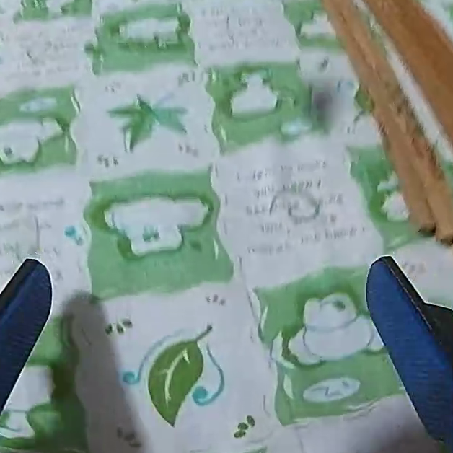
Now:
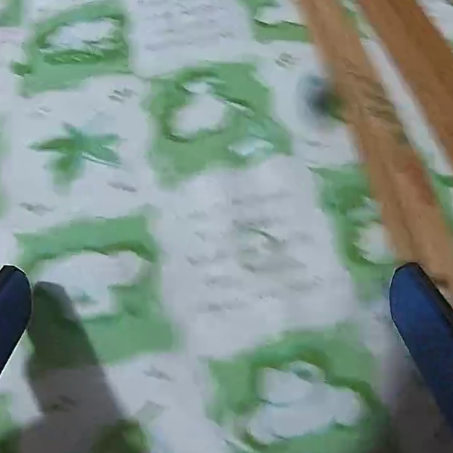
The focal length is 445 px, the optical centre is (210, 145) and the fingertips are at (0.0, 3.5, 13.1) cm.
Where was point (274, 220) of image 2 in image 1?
[315, 184]
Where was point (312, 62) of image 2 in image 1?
[345, 68]
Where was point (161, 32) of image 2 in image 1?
[219, 35]
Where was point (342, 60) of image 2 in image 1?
[371, 68]
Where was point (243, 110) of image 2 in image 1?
[288, 99]
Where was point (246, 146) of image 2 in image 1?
[291, 126]
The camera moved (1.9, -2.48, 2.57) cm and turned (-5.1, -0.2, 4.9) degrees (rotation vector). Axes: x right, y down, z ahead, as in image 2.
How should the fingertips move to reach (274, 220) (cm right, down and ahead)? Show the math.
In image 1: (315, 184)
Lens distortion: small
Without the rotation = (315, 184) rotated by (5.1, 0.2, -4.9) degrees = (318, 135)
Disparity in y = 135 − 220 = -85 px
Pixels from centre = 135 − 145 = -10 px
Depth = (focal length × move down − pixels from centre × move ahead) / disparity = (445 × (-2.48) − (-10) × 2.57) / (-85) = (-1103.6 − (-25.7)) / (-85) = -1077.9 / (-85) = 12.7 cm
Right of the camera = (x − centre x) × depth / focal length = (274 − 210) × 12.7 / 445 = 1.8 cm
Down from the camera = (y − centre y) × depth / focal length = (220 − 145) × 12.7 / 445 = 2.1 cm
From the fingertips = (right, down, depth) − fingertips = (1.8, 2.1, 12.7) − (0.0, 3.5, 13.1) = (1.8, -1.4, -0.4) cm
Would the fingertips close on that exact spot? maybe
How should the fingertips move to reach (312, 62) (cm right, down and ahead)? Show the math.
In image 1: (345, 68)
Lens distortion: small
Without the rotation = (345, 68) rotated by (5.1, 0.2, -4.9) degrees = (341, 15)
Disparity in y = 15 − 62 = -47 px
Pixels from centre = 15 − 145 = -130 px
Depth = (focal length × move down − pixels from centre × move ahead) / disparity = (445 × (-2.48) − (-130) × 2.57) / (-47) = (-1103.6 − (-334.1)) / (-47) = -769.5 / (-47) = 16.4 cm
Right of the camera = (x − centre x) × depth / focal length = (312 − 210) × 16.4 / 445 = 3.8 cm
Down from the camera = (y − centre y) × depth / focal length = (62 − 145) × 16.4 / 445 = -3.1 cm
From the fingertips = (right, down, depth) − fingertips = (3.8, -3.1, 16.4) − (0.0, 3.5, 13.1) = (3.8, -6.6, 3.3) cm
Would the fingertips close on that exact spot? no
